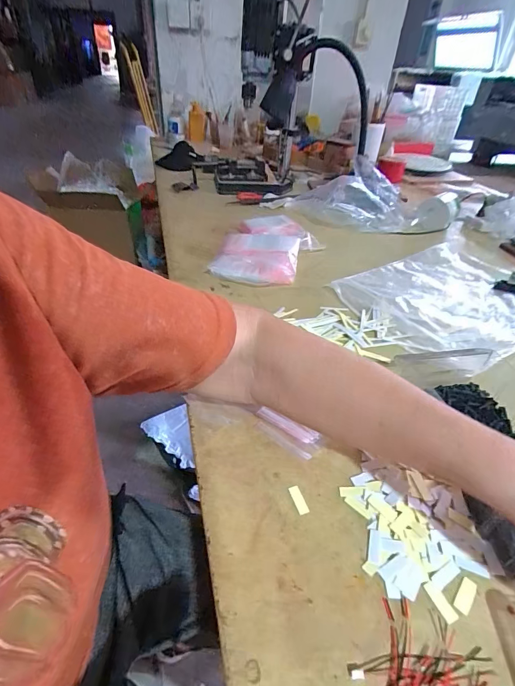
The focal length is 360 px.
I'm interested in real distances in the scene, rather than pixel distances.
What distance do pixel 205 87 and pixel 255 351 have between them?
1.788m

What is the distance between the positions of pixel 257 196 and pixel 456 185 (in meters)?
0.749

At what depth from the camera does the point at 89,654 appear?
0.326 meters

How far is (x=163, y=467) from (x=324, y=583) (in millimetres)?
968

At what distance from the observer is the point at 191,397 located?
436mm

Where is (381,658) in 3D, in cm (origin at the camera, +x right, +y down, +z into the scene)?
(8.9, 22.7, 25.7)

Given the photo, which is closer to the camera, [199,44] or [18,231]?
[18,231]

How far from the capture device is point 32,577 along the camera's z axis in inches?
9.57

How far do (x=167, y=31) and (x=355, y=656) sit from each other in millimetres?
2086

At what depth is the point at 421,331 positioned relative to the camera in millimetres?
560

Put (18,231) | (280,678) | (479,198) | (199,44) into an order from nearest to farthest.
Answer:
(18,231) → (280,678) → (479,198) → (199,44)

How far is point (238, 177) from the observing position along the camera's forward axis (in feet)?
3.539

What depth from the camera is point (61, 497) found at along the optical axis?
0.813 ft

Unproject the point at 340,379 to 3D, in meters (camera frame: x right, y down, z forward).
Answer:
(0.064, 0.029, 0.277)

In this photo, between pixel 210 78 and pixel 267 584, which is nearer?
pixel 267 584

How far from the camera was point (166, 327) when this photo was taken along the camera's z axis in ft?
0.819

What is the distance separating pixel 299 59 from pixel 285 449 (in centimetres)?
103.2

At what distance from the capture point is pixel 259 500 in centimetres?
34.7

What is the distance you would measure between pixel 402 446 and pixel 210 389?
6.42 inches

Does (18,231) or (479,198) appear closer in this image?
(18,231)

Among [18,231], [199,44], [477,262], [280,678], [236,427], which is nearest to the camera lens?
[18,231]

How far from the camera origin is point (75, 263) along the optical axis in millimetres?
217

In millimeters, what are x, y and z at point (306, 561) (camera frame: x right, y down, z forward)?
(42, 187, 306)
